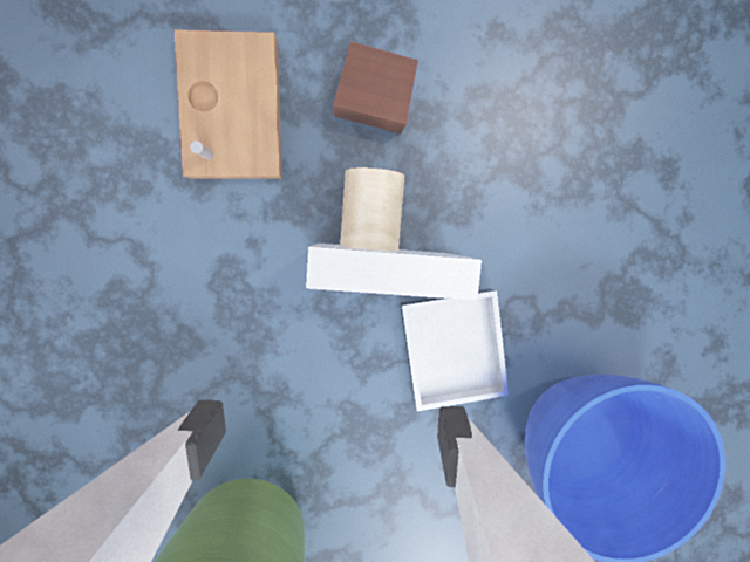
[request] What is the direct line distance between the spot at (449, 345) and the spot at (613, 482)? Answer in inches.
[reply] 6.1 in
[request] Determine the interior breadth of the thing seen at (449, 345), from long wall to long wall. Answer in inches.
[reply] 2.2 in
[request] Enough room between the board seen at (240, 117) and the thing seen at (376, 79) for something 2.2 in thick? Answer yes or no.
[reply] no
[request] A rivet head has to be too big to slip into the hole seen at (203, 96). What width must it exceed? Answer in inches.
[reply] 0.7 in
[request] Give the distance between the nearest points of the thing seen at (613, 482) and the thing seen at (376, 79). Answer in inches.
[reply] 7.5 in
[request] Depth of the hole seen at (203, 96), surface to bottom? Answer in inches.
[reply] 0.2 in
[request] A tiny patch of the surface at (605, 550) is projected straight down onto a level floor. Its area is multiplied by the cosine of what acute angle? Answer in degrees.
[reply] 86°
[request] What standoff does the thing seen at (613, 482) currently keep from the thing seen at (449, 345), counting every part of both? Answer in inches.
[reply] 0.8 in
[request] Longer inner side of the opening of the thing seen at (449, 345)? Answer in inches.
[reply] 2.6 in
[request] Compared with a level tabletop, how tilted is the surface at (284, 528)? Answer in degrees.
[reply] 84°
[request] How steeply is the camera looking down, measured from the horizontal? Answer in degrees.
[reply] 82°
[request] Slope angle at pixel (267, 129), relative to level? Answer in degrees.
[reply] 0°
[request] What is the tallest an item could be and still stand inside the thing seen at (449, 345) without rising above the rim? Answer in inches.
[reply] 0.4 in
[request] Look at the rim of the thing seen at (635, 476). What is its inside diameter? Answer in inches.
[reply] 4.1 in
